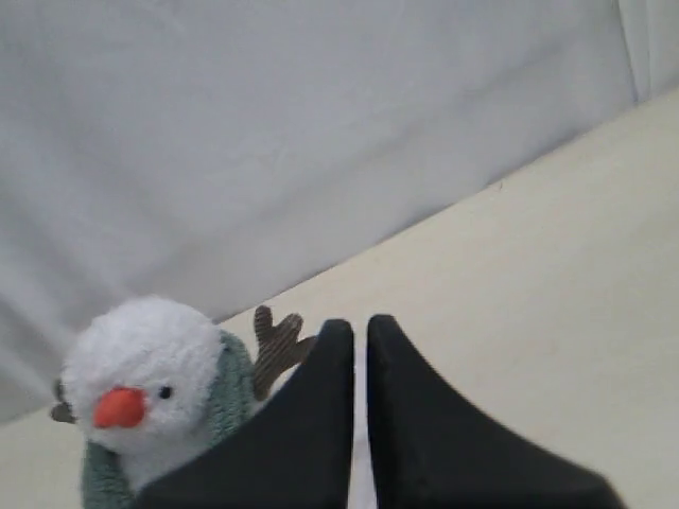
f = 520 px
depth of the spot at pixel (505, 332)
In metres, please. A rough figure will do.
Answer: The camera is 0.45 m from the spot at pixel (505, 332).
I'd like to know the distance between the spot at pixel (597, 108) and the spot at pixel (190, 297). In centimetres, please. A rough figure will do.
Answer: The distance is about 61 cm.
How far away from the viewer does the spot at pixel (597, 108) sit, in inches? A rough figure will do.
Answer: It's 27 in away.
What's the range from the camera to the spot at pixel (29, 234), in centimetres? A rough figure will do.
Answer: The spot at pixel (29, 234) sits about 70 cm away.
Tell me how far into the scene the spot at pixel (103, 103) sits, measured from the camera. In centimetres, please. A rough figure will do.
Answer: Close to 64 cm.
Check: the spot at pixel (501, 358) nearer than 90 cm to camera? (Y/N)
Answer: Y
